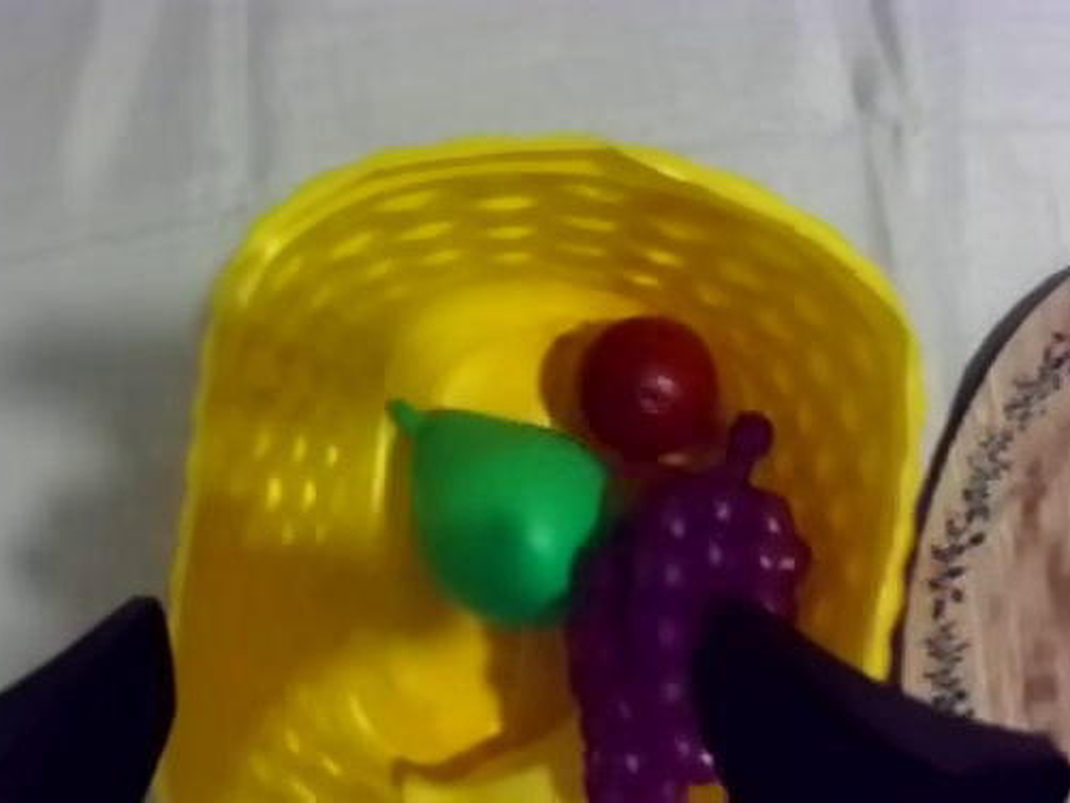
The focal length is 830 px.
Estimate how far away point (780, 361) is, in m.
0.246
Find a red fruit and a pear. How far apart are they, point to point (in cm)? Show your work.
Red fruit: pixel (646, 374), depth ≈ 27.0 cm
Pear: pixel (511, 481), depth ≈ 26.8 cm
Offset across the image ≈ 5.8 cm
Depth offset = 27.0 − 26.8 = 0.2 cm
Distance = √(offset across the image² + depth offset²) = √(5.8² + 0.2²) = 5.8 cm
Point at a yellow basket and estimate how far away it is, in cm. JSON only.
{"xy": [455, 248], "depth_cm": 26.8}
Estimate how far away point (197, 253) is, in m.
0.336
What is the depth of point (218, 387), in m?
0.222
